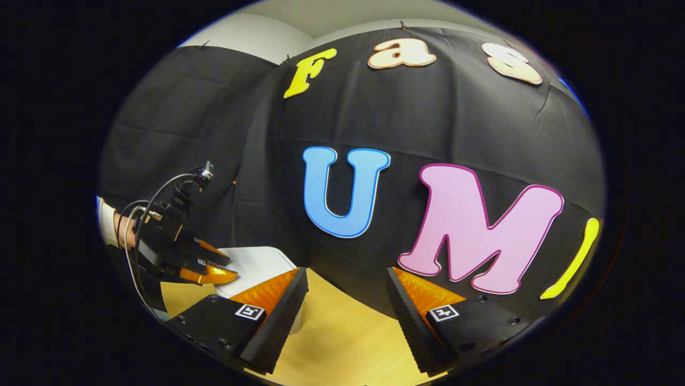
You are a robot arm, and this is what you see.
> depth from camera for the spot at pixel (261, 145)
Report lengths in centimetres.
Somewhere near 79.1 cm.
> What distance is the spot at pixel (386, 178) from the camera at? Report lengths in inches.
Around 17.2 in.
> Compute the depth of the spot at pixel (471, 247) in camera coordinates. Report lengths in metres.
0.298 m.
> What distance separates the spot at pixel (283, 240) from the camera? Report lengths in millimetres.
I'd estimate 864 mm.
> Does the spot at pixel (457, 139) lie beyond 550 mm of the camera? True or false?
False.
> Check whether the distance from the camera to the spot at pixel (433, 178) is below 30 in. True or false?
True.
